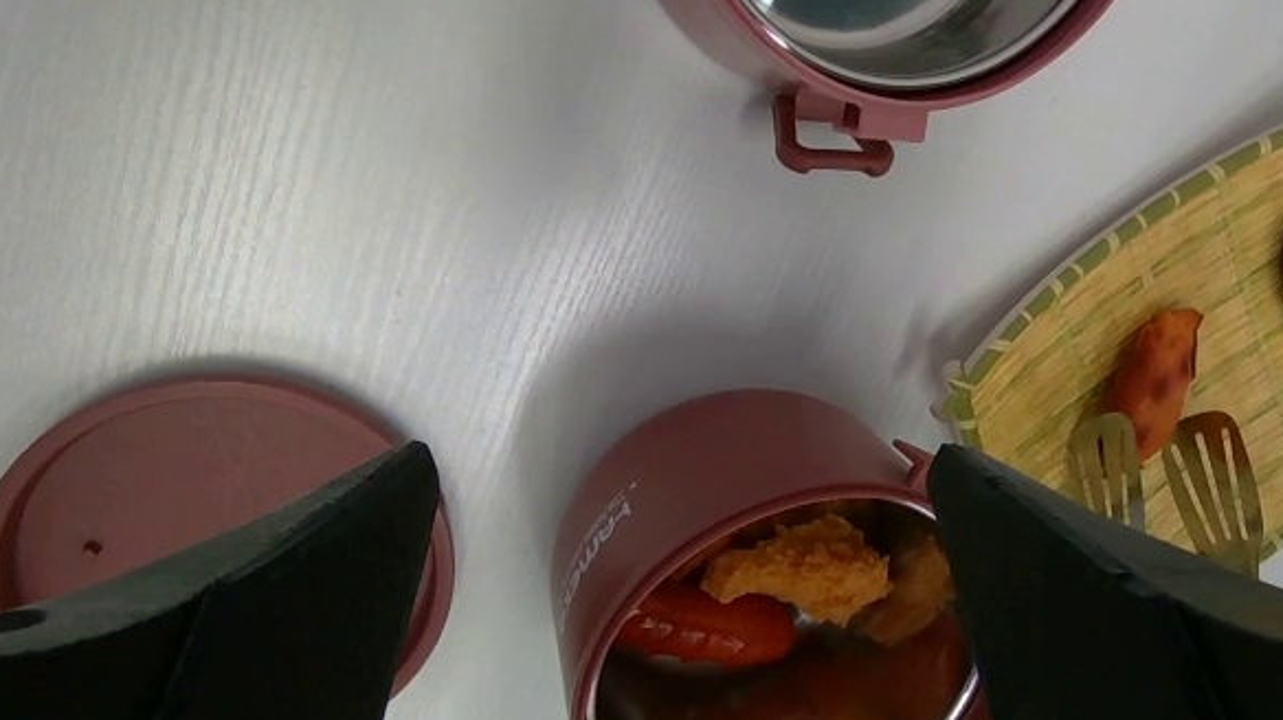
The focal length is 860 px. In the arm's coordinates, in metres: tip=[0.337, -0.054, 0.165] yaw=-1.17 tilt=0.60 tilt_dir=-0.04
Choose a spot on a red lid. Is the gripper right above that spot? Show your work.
Red lid: at (161, 466)
Where the gripper would land: (567, 266)
Gap right in the image ~ -0.133 m
Gap up in the image ~ -0.058 m
Image right, in the arm's axes = (cos(yaw), sin(yaw)) = (cos(-1.17), sin(-1.17)) = (0.390, -0.921)
Image up, in the arm's axes = (-sin(yaw), cos(yaw)) = (0.921, 0.390)
Move = gap right * image right + gap up * image up = -0.133 * (0.390, -0.921) + (-0.058) * (0.921, 0.390) = (-0.105, 0.100) m
Target = tip + move = (0.337, -0.054) + (-0.105, 0.100) = (0.232, 0.046) m
Distance to move = sqrt((-0.105)**2 + 0.100**2) = 0.145 m
Lined up (within 0.02 m)? 0.145 >= 0.02, so no
